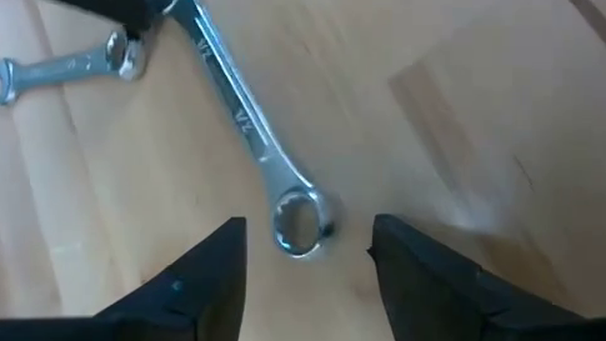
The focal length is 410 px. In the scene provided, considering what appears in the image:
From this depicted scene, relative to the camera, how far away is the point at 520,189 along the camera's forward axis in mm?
94

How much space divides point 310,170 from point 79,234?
4.73 inches

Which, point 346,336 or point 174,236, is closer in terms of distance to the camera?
point 346,336

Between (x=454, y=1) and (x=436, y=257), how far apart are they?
63mm

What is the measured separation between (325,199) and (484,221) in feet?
0.137

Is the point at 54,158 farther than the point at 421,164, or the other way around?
the point at 54,158

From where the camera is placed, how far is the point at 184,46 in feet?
0.478

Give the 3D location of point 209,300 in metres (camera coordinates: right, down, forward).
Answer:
(-0.015, 0.021, 0.064)

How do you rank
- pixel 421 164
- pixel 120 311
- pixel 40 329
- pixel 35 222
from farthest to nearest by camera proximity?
pixel 35 222 > pixel 421 164 > pixel 120 311 > pixel 40 329

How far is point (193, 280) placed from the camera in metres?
0.069

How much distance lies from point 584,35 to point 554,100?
1.5 centimetres

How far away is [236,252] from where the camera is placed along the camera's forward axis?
8.4cm

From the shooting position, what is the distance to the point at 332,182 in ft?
0.383

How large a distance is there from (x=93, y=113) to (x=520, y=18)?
0.531 feet

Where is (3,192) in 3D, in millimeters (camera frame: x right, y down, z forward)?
(-162, 12, 212)

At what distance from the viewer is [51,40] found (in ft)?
0.622

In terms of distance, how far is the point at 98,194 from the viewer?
0.170 metres

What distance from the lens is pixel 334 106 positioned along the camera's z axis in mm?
116

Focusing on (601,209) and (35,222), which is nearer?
(601,209)

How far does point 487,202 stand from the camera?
0.097 meters

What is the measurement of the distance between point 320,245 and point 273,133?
3.7cm

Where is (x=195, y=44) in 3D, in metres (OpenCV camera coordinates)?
(-0.038, -0.045, 0.142)

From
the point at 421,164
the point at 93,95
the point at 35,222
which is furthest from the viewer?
the point at 35,222
